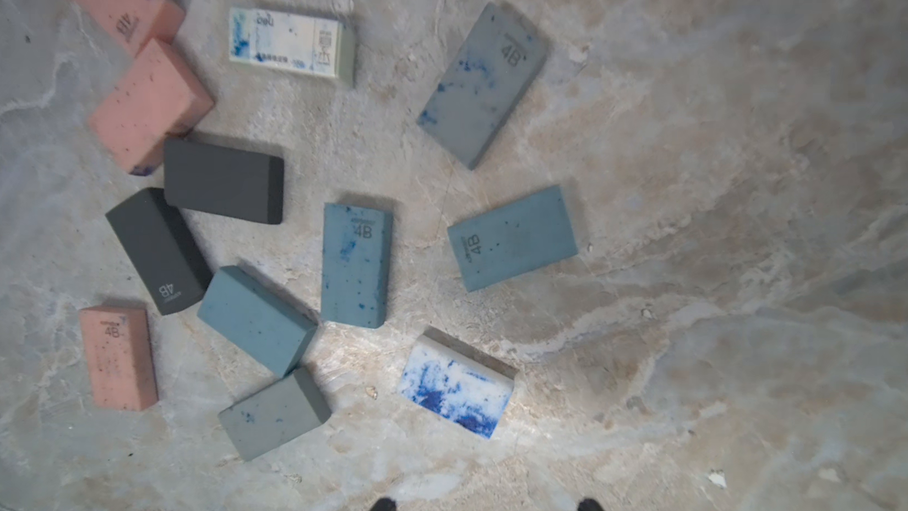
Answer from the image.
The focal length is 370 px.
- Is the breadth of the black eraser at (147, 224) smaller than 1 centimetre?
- Nope.
